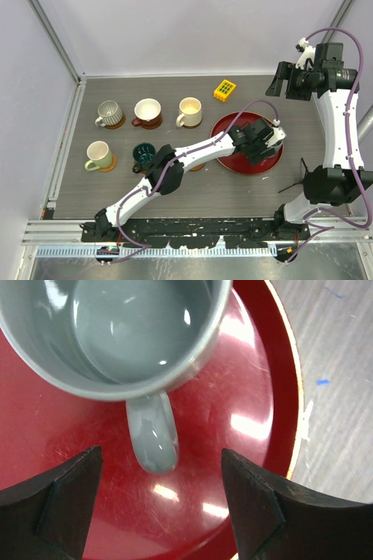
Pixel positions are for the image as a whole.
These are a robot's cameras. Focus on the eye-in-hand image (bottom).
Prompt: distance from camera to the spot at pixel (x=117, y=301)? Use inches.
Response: About 6.2 inches

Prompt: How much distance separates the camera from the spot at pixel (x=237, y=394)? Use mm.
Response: About 179 millimeters

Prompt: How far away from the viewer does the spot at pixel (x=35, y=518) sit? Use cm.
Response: About 7.0 centimeters

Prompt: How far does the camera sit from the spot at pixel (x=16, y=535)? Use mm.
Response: About 61 millimeters

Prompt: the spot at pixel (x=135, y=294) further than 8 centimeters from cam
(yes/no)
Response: Yes

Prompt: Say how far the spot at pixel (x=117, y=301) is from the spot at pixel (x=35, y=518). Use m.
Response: About 0.136 meters

